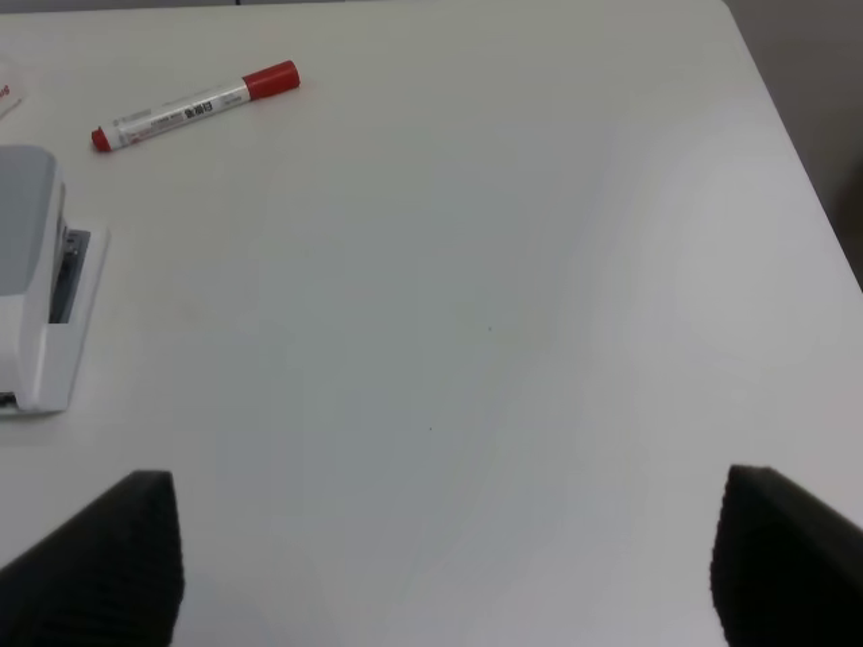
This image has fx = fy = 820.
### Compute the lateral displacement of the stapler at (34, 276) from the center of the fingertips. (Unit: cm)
19.3 centimeters left, approximately.

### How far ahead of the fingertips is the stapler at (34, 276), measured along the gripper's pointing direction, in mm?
Estimated 297 millimeters.

